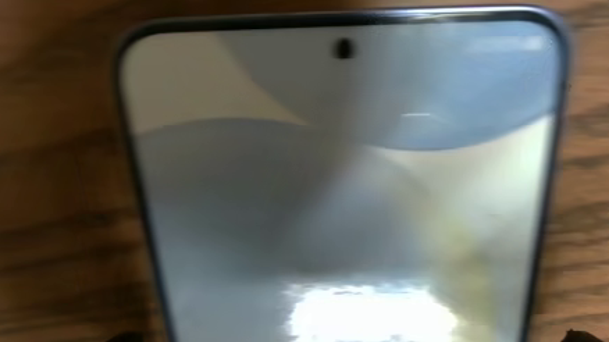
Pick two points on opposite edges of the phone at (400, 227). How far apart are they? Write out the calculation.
Physical span ≈ 8.2 cm
Edges: (146, 227), (541, 227)
Span in pixels = 541 - 146 = 395 px
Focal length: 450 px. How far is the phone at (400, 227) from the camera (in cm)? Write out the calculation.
Depth = focal length * physical span / span in pixels = 450 * 8.2 / 395 = 9.3 cm
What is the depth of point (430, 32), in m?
0.080
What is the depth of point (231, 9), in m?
0.077
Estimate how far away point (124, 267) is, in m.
0.094
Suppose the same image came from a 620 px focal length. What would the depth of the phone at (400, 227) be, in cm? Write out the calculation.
Depth = focal length * physical span / span in pixels = 620 * 8.2 / 395 = 12.9 cm
